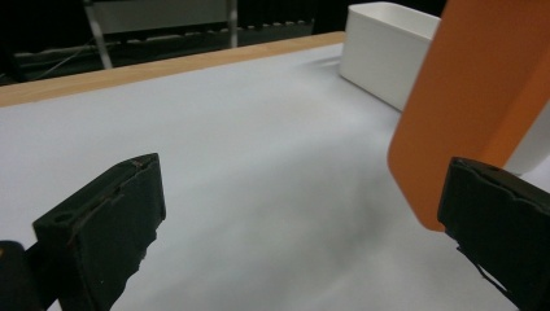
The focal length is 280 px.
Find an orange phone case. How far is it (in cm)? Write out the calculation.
Position in the image: (480, 93)
Edges: (415, 85), (527, 130)
Apparent size = √((527 − 415)² + (130 − 85)²) = 121 px
Physical size ≈ 6.2 cm
Depth = focal length × physical size / apparent size = 280 × 6.2 / 121 = 14.3 cm
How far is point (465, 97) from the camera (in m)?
0.139
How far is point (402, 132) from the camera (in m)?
0.178
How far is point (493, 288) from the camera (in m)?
0.198
